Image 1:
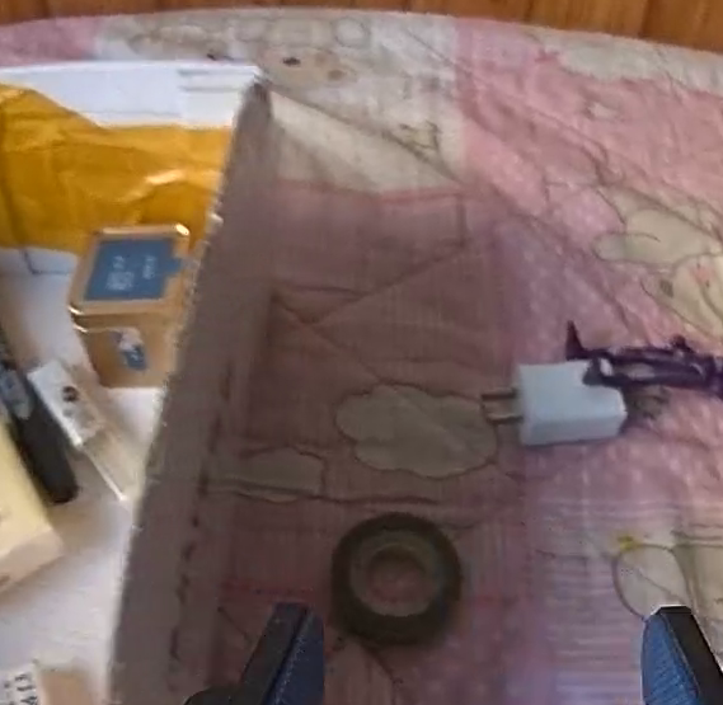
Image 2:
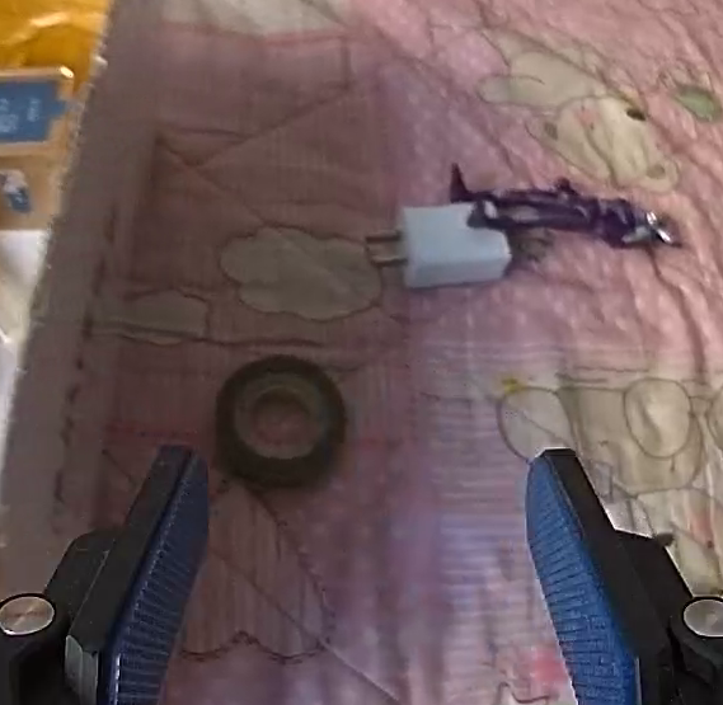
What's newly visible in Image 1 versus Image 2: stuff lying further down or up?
up
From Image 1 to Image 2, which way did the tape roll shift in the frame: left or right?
left
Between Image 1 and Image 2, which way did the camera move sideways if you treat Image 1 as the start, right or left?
right
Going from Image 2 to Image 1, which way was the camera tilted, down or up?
up
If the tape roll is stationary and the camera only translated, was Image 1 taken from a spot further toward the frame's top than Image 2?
yes
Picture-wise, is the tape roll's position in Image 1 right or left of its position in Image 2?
right
